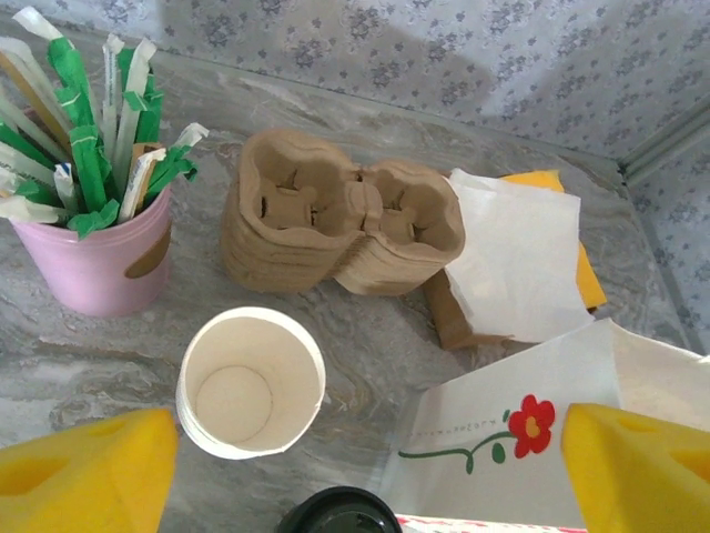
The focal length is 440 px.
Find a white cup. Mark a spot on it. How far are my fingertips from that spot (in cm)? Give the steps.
Where the fingertips would meet: pixel (366, 431), depth ≈ 9.3 cm
White cup: pixel (252, 372), depth ≈ 36.4 cm
Ahead = object depth − fingertip depth = 36.4 − 9.3 = 27.1 cm
Right of the fingertips ≈ -9.2 cm
Down from the fingertips ≈ 5.3 cm
Distance = √(ahead² + right² + down²) = √(27.1² + (-9.2)² + 5.3²) = 29.1 cm
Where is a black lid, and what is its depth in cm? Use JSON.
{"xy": [338, 510], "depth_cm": 28.4}
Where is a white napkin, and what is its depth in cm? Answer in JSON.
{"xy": [514, 274], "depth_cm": 53.7}
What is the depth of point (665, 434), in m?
0.073
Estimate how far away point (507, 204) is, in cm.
57.1
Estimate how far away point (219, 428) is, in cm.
34.1
